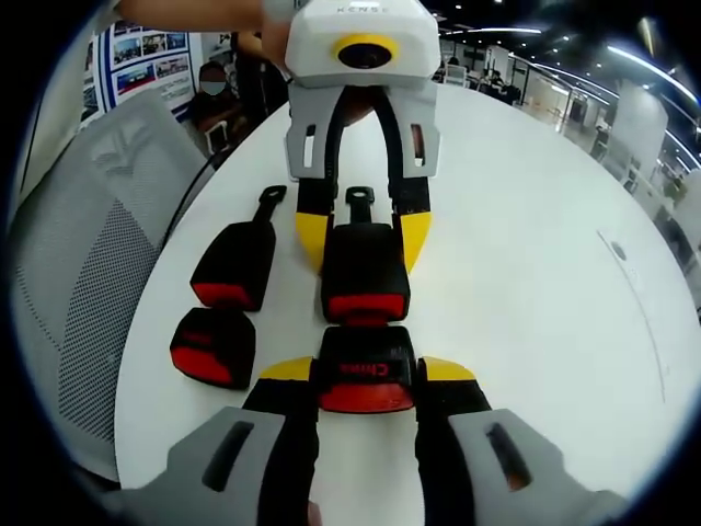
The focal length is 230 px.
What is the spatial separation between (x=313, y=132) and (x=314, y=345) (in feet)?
0.43

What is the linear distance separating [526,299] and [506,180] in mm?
211

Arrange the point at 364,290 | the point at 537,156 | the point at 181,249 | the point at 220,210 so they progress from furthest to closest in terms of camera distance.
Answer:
the point at 537,156 → the point at 220,210 → the point at 181,249 → the point at 364,290

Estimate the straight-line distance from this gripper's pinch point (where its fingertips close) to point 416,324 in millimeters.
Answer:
45

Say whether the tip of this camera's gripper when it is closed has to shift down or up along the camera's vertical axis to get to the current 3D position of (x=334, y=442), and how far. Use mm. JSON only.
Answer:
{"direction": "down", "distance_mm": 36}

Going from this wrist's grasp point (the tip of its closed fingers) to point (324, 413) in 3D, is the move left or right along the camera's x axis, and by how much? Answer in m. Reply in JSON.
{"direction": "left", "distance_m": 0.022}

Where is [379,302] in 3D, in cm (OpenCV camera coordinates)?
(1.2, 2.3, 12.5)

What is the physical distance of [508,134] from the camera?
40.6 cm

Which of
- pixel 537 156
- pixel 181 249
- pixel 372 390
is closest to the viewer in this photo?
pixel 372 390

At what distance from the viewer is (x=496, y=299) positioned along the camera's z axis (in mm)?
157

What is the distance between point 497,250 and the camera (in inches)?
7.56

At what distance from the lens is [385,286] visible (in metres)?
0.12

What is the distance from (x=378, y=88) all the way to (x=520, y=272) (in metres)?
0.19

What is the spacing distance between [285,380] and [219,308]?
0.08 metres

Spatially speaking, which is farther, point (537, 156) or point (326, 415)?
point (537, 156)

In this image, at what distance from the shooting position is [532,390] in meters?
0.11

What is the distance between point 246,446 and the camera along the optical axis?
0.04 meters

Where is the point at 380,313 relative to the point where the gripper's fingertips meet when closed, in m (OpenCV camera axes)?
(0.009, -0.032, 0.004)

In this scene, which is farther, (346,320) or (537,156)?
(537,156)

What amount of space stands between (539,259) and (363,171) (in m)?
0.23

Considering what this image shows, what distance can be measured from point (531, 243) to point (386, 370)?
0.21 metres

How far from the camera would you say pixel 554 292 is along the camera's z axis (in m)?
0.16

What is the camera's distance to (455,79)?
2.71 m

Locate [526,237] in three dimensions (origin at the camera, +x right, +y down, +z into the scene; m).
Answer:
(0.186, -0.027, 0.206)

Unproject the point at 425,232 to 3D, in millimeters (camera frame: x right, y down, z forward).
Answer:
(46, -19, 151)

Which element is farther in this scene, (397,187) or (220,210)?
(220,210)

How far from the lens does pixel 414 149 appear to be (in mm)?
127
